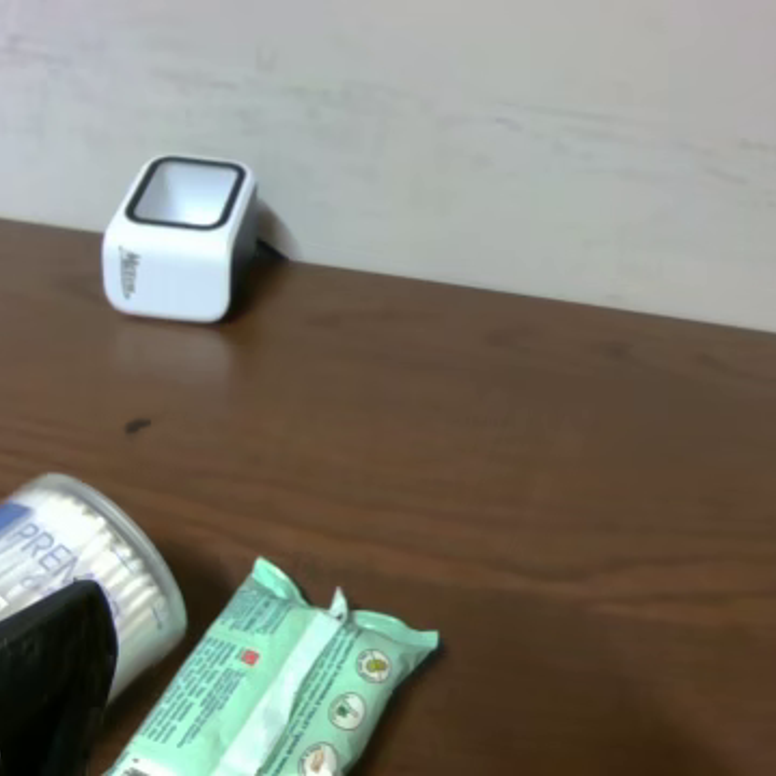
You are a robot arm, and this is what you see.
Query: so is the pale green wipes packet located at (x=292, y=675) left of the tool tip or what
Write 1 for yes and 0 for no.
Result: 1
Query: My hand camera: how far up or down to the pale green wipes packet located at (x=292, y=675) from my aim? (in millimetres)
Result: down by 116 millimeters
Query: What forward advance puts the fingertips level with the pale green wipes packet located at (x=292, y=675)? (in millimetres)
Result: 101 millimeters
